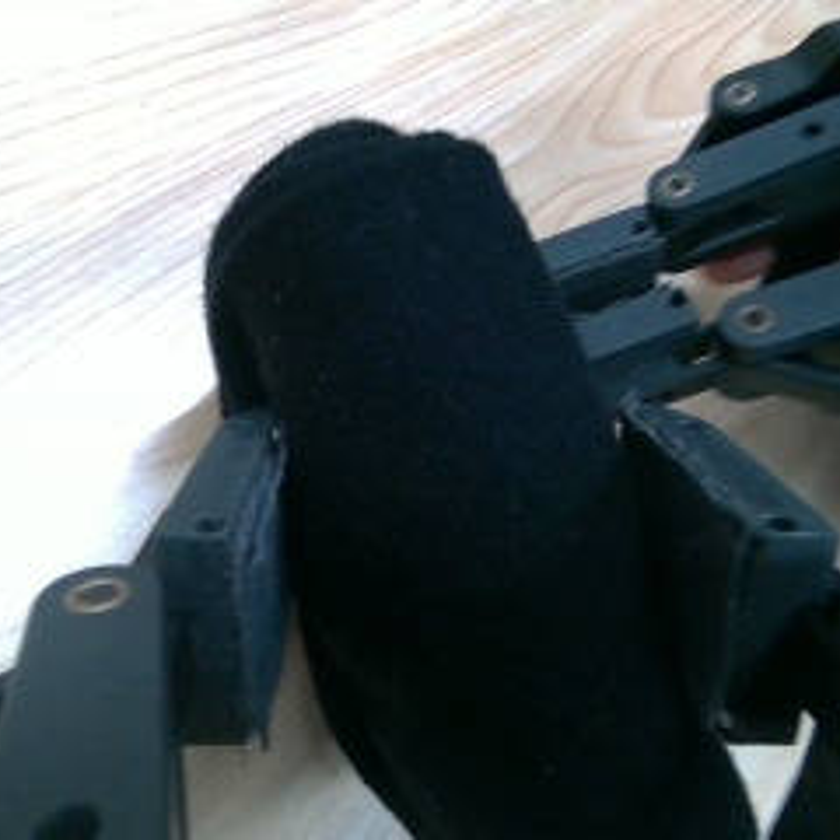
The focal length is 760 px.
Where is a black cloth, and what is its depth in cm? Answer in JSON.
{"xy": [519, 729], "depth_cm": 7.9}
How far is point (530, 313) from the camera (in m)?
0.085
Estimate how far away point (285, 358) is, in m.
0.088
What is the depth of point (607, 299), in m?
0.138
